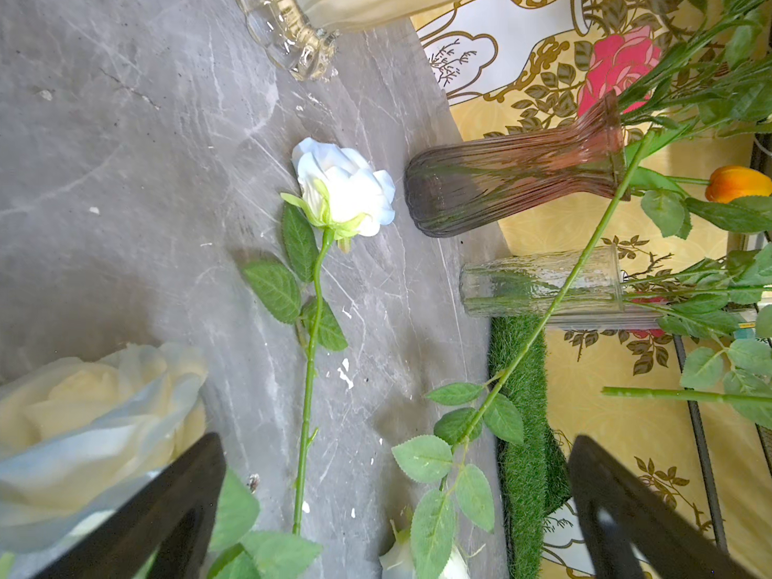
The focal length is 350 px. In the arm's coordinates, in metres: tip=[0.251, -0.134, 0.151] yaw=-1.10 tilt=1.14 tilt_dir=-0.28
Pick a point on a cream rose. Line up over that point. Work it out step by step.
Cream rose: pixel (64, 428)
Where the gripper would land: (194, 416)
Offset right in the picture ≈ -0.044 m
Offset up in the picture ≈ 0.002 m
Picture right, in the arm's axes = (cos(yaw), sin(yaw)) = (cos(-1.10), sin(-1.10)) = (0.454, -0.891)
Picture up, in the arm's axes = (-sin(yaw), cos(yaw)) = (0.891, 0.454)
Move = offset right × picture right + offset up × picture up = -0.044 × (0.454, -0.891) + 0.002 × (0.891, 0.454) = (-0.018, 0.040) m
New position = tip + move = (0.251, -0.134) + (-0.018, 0.040) = (0.233, -0.094) m
Length of the move = √((-0.018)² + 0.040²) = 0.044 m
Lined up before moving (within 0.02 m)? 0.044 ≥ 0.02, so no
